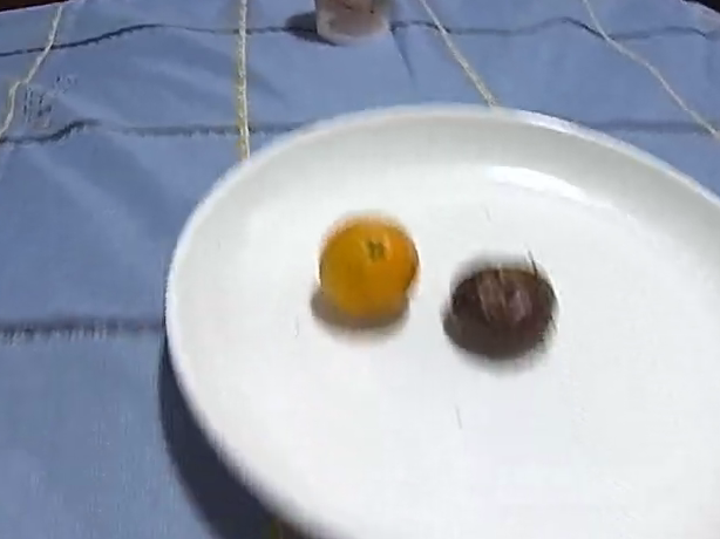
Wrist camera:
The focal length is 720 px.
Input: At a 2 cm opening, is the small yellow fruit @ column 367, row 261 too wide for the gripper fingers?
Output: yes
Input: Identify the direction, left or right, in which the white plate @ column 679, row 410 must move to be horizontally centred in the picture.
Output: left
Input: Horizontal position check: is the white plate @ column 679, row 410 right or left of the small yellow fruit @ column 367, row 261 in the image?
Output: right
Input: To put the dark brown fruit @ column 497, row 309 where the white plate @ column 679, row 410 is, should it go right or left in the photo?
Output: right
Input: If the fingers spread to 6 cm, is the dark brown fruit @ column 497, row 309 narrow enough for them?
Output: yes
